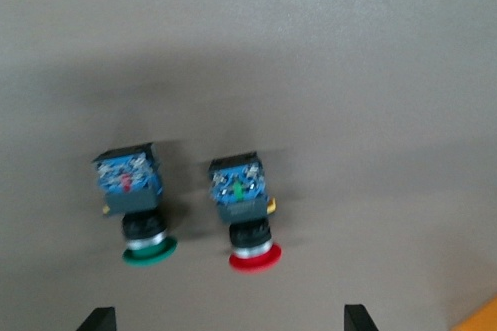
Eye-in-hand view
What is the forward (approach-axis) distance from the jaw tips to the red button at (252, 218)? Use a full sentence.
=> The forward distance from the fingertips along the approach axis to the red button at (252, 218) is 100mm.
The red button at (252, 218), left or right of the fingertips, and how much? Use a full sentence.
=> The horizontal offset in the image from the tool tip to the red button at (252, 218) is 9mm to the right.
